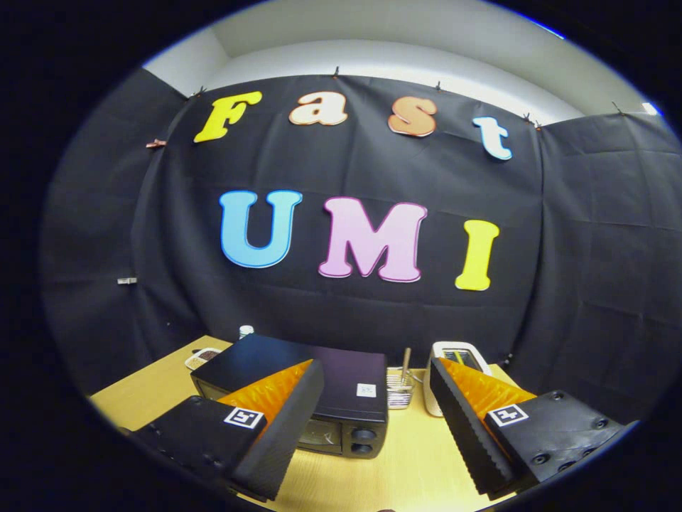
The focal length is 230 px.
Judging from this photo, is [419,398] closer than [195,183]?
Yes

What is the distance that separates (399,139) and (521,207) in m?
0.662

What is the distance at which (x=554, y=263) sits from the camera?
0.726 meters

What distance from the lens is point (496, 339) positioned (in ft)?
2.697

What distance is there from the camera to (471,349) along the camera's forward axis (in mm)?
497

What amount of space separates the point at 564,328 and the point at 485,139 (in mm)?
1070

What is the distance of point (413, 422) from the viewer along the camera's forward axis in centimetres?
38.9

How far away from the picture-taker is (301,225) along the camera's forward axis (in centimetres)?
85.0

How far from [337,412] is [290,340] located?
642 mm

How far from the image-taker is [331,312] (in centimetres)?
84.5

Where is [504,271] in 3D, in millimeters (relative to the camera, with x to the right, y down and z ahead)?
(692, 70, 820)

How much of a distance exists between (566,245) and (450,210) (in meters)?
0.595

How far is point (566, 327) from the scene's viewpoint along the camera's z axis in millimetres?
584

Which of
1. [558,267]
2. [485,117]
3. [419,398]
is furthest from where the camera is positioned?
[485,117]

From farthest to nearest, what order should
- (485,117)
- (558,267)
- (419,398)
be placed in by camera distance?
(485,117) → (558,267) → (419,398)

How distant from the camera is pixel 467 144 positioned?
83.0 centimetres

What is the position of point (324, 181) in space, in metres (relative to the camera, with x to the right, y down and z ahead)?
(-0.071, -0.323, 0.847)

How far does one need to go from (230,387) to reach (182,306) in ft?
2.518

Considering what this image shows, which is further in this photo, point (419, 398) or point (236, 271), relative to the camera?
point (236, 271)

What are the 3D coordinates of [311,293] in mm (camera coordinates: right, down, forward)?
(-112, 156, 848)

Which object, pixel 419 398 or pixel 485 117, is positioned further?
pixel 485 117

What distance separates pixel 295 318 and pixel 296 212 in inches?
17.89

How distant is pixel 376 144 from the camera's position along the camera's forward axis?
2.733ft
